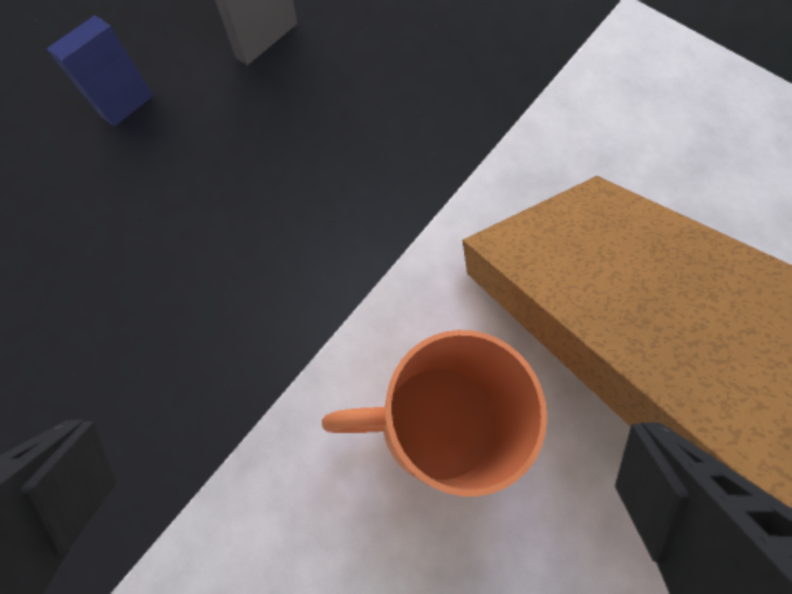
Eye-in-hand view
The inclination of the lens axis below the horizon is 70°.
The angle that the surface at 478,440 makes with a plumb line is 90°.
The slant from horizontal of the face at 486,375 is 90°.
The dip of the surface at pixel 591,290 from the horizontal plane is 32°.
